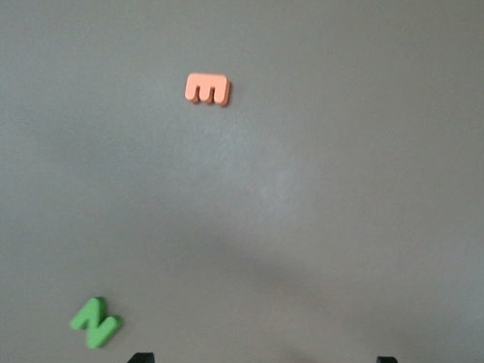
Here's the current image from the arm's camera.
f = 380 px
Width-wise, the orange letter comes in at 2.2 centimeters.
